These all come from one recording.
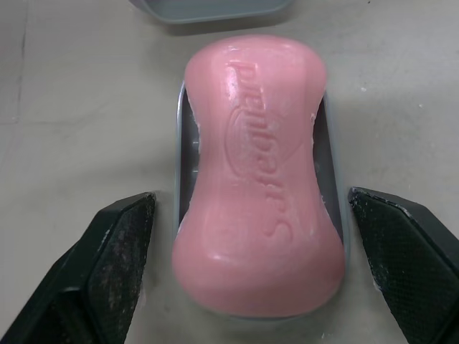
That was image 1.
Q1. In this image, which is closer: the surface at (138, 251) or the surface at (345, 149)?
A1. The surface at (138, 251).

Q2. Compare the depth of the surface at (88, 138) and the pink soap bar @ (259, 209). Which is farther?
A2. The surface at (88, 138).

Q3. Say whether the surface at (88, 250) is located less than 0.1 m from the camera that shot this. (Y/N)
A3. Y.

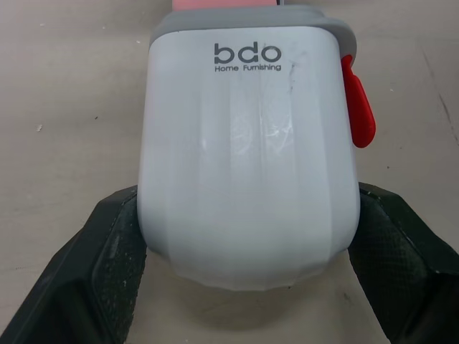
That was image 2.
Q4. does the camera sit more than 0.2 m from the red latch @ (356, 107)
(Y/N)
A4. N.

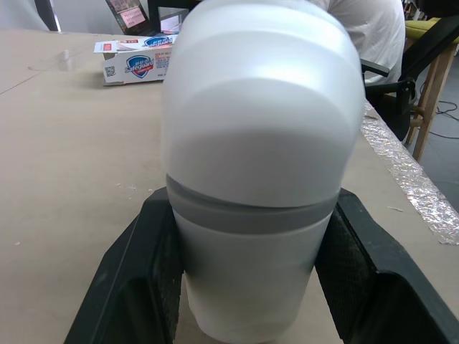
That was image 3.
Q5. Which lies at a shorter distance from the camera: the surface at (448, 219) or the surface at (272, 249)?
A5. The surface at (272, 249).

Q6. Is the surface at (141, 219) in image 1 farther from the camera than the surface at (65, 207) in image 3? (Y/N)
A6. N.

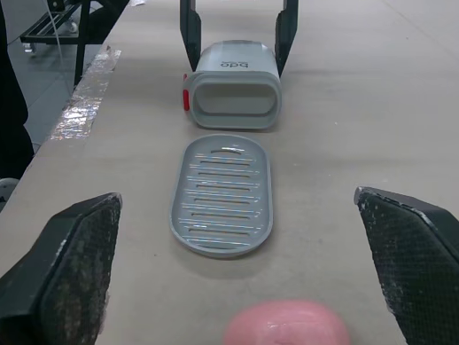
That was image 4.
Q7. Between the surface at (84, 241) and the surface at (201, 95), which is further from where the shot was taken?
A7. The surface at (201, 95).

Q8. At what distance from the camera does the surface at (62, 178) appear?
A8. Approximately 0.234 m.

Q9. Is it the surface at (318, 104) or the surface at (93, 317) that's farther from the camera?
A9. The surface at (318, 104).

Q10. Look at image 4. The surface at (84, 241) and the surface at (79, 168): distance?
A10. Approximately 0.186 m.

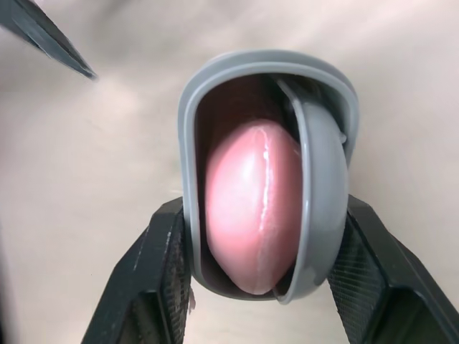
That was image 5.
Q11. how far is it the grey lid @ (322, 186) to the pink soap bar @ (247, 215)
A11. Approximately 0.017 m.

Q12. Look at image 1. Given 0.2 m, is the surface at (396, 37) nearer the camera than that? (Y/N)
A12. Y.

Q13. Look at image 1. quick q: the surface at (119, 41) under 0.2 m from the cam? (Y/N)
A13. Y.

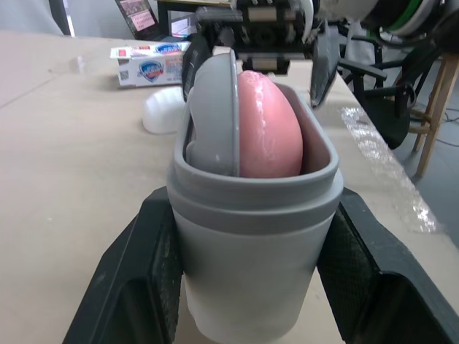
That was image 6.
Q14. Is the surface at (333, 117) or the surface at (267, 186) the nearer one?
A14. The surface at (267, 186).

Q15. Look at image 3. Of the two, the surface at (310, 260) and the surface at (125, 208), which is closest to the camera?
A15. The surface at (310, 260).

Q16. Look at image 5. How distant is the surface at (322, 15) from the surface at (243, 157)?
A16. Approximately 0.154 m.

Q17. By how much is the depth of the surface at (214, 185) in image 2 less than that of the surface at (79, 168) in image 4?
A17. 0.172 m.

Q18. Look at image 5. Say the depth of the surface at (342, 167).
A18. Approximately 0.062 m.

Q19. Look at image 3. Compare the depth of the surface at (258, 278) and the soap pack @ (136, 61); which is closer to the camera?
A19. The surface at (258, 278).

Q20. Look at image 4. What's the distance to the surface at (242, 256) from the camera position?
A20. Approximately 0.193 m.

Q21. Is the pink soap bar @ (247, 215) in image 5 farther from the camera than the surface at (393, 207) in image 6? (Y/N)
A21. N.

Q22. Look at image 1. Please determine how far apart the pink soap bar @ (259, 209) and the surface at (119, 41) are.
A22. Approximately 0.113 m.

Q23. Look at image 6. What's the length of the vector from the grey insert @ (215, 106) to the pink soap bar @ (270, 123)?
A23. Approximately 0.014 m.

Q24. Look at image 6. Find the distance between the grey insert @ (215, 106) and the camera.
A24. Approximately 0.068 m.

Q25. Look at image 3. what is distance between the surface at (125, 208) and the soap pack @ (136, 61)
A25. Approximately 0.213 m.

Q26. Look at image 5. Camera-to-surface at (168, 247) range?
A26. Approximately 0.062 m.

